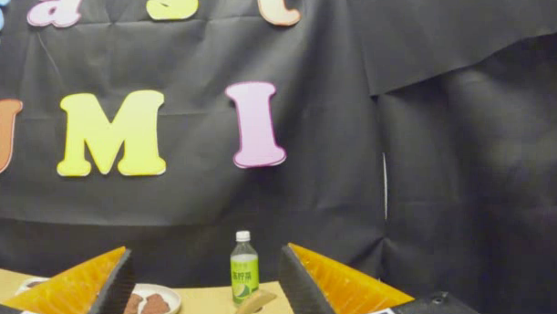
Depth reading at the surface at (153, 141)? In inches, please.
approx. 33.4 inches
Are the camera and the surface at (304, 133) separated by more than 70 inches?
nope
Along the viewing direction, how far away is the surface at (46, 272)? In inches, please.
approx. 25.5 inches
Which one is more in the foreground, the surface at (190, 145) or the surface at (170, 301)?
the surface at (170, 301)
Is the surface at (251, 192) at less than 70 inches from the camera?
yep
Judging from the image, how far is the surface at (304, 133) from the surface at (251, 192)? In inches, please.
approx. 11.1 inches
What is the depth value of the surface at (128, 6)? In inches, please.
approx. 33.4 inches
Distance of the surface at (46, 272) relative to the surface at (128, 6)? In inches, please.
approx. 44.5 inches
